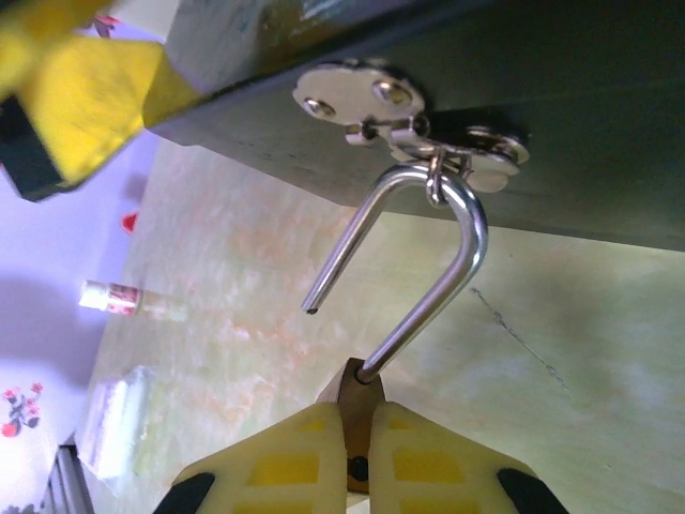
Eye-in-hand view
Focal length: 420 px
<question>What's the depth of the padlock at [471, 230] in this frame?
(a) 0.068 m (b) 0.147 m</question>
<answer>a</answer>
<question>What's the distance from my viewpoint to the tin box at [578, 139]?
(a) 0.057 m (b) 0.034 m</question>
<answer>a</answer>
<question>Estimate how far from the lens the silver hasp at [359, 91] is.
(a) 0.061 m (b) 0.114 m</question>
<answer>a</answer>
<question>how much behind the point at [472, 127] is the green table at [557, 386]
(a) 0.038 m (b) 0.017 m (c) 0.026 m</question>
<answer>a</answer>
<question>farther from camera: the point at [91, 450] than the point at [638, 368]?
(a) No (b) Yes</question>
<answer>b</answer>
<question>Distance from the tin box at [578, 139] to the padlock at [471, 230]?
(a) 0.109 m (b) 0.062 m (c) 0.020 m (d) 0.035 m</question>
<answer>c</answer>
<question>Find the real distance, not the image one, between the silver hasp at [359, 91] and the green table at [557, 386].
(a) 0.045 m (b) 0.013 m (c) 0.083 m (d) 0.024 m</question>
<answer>c</answer>
